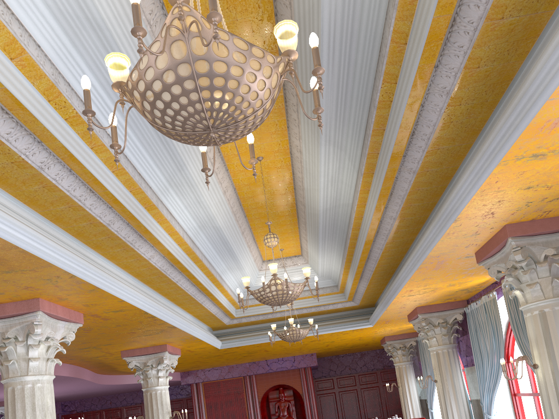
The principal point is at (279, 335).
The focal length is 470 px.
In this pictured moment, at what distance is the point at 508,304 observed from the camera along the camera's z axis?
7718 millimetres

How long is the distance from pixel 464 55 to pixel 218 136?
6.99 ft

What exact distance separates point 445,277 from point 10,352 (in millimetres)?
6302

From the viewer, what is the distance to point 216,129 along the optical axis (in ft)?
6.95

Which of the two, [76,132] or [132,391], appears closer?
[76,132]

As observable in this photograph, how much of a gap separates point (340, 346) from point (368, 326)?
389 cm

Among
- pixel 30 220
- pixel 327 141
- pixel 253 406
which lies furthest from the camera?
pixel 253 406

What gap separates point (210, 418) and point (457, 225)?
13.5 meters

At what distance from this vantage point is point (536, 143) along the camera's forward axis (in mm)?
3442

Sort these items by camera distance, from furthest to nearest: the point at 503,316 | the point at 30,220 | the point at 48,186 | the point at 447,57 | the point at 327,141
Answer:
the point at 503,316 → the point at 327,141 → the point at 30,220 → the point at 48,186 → the point at 447,57

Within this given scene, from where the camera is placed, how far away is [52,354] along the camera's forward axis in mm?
6041

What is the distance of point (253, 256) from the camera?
32.4 ft

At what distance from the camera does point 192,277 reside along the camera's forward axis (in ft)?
25.7

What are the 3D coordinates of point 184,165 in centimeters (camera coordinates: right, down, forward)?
(-109, -195, 537)

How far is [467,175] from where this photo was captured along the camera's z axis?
411 cm

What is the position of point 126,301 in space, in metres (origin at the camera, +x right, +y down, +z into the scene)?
(-2.05, -0.45, 6.27)

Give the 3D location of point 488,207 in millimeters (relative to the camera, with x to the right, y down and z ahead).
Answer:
(2066, -1265, 4614)

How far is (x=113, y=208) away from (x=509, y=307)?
20.6 ft

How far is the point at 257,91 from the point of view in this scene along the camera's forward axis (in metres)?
2.02

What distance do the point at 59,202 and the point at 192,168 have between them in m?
1.68

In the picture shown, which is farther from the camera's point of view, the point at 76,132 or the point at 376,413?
the point at 376,413

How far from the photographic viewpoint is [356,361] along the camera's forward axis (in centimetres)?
1887

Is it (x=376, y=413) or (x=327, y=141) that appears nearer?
(x=327, y=141)
